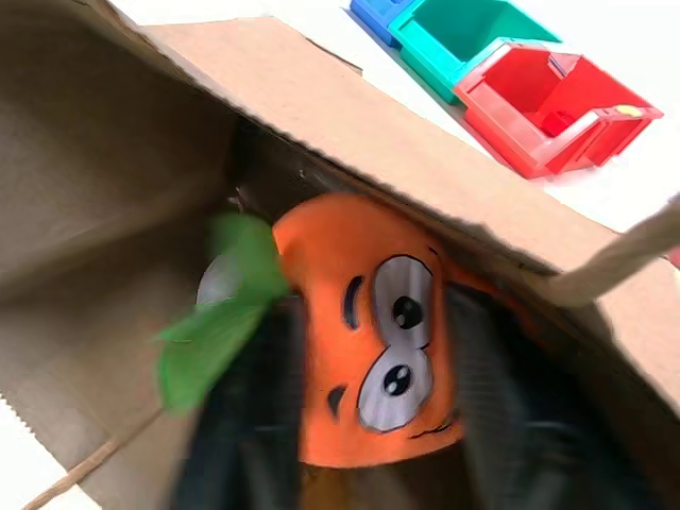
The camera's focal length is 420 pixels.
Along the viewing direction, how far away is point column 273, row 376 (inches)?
2.7 in
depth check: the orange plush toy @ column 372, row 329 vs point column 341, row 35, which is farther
Point column 341, row 35
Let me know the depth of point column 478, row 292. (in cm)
8.6 cm
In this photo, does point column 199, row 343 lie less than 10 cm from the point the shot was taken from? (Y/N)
Y
